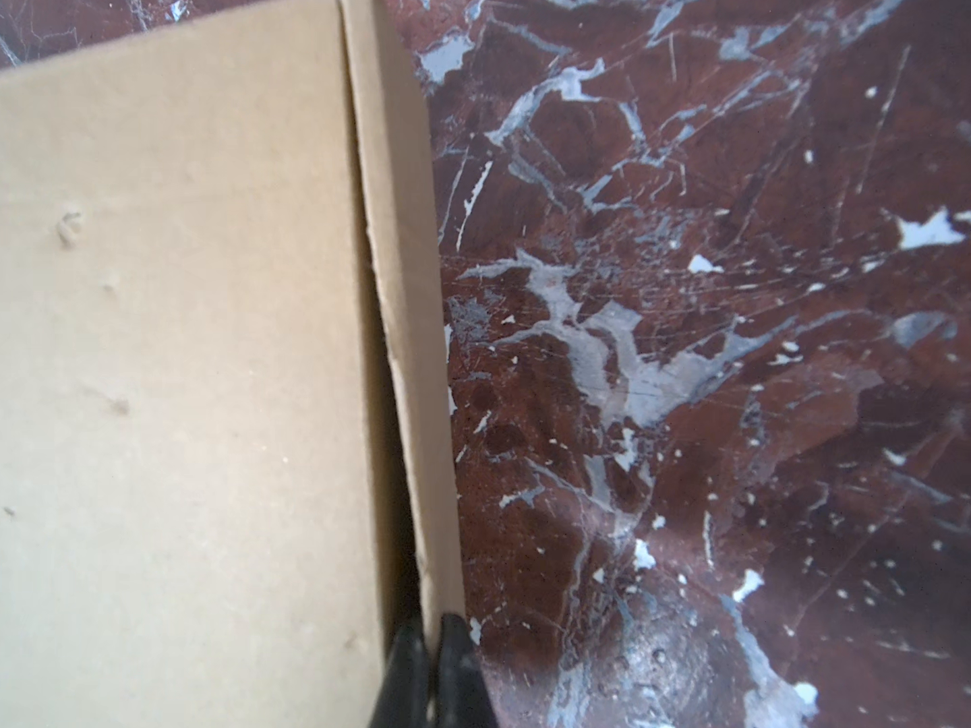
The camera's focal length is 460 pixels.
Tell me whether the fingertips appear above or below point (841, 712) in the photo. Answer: above
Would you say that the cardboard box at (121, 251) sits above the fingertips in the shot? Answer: yes
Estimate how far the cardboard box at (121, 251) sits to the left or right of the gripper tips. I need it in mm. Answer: left 60
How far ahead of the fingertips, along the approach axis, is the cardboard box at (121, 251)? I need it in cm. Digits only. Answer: 2.6
